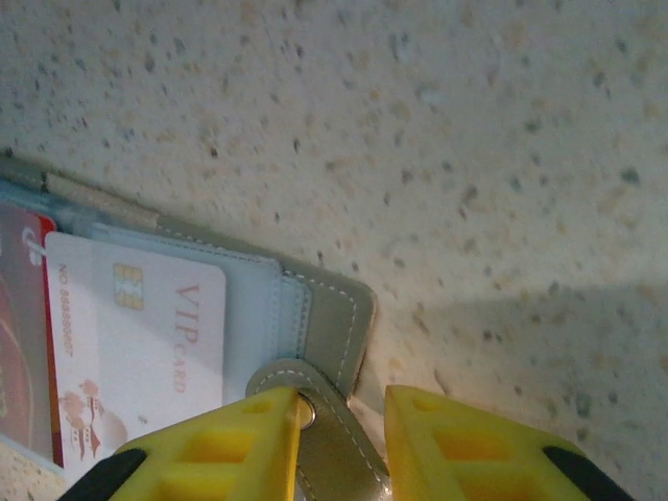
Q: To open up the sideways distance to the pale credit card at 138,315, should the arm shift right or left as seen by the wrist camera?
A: Right.
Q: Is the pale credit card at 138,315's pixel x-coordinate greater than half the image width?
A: No.
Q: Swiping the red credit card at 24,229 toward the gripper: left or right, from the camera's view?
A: Right.
